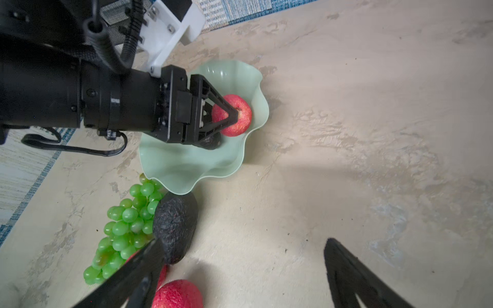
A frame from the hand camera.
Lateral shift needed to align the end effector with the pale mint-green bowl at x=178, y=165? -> 109 mm to the left
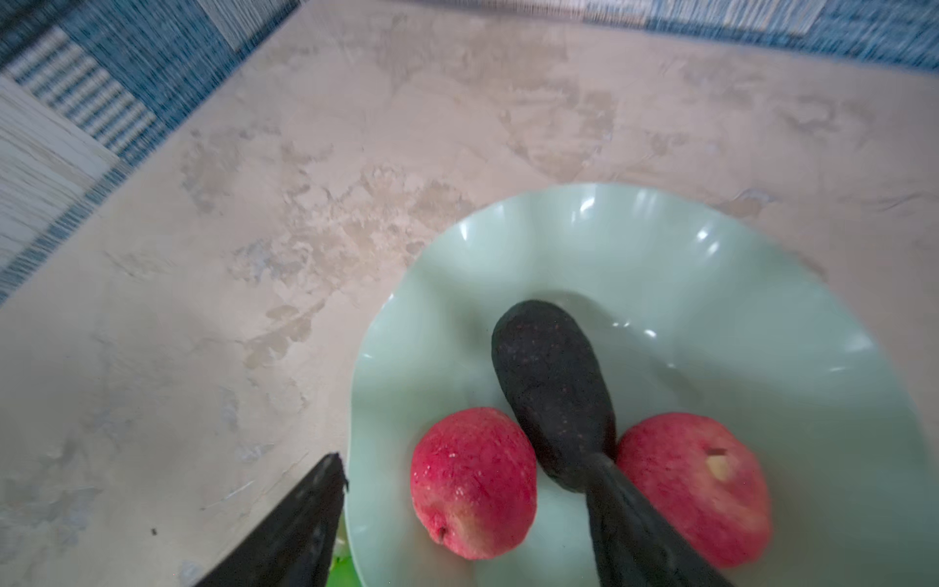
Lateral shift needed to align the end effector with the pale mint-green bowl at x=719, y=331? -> 129 mm to the right
